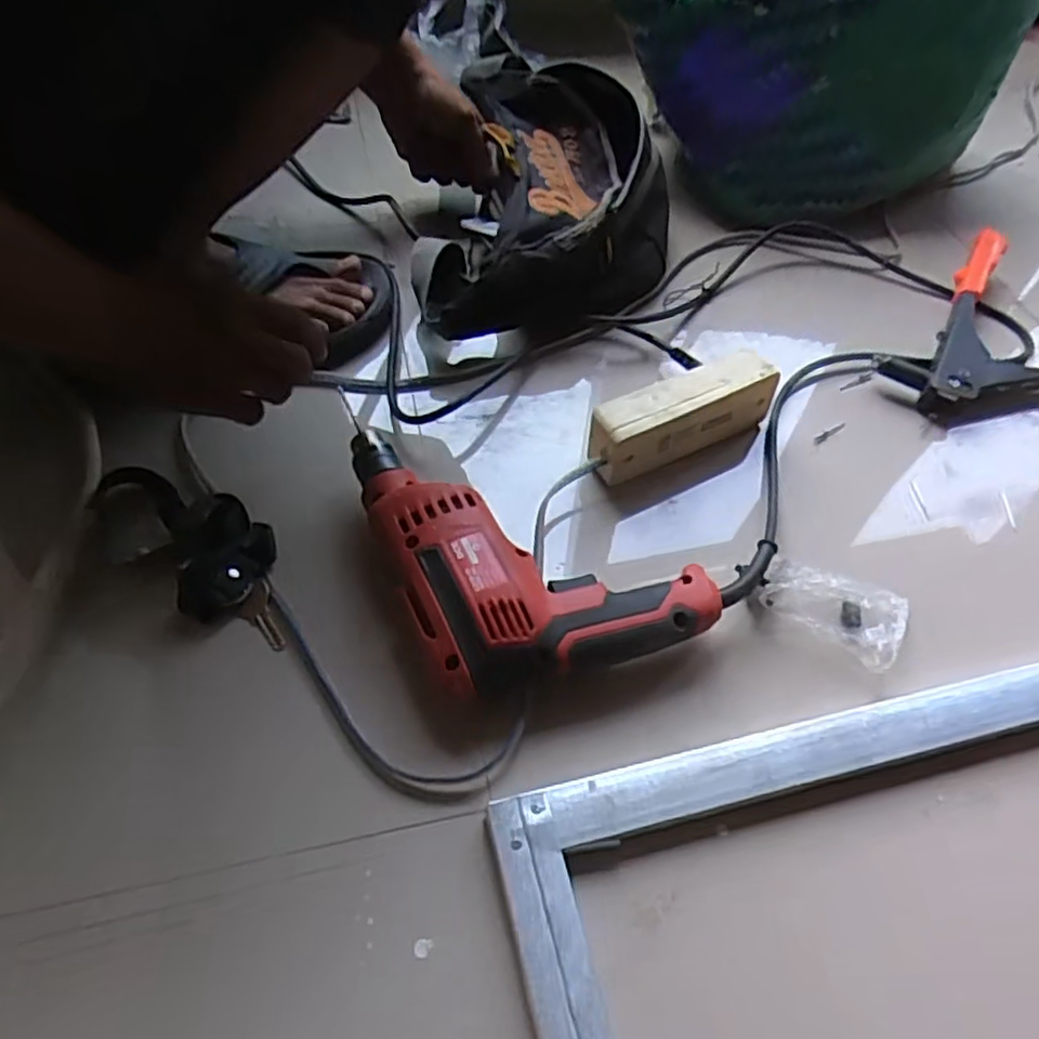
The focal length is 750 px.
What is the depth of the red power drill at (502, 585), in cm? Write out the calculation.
Endpoints: (351, 463), (721, 616)
Physical size ≈ 27.6 cm
Apparent size = √((721 - 351)² + (616 - 463)²) = 400 px
Distance = focal length × physical size / apparent size = 750 × 27.6 / 400 = 51.8 cm
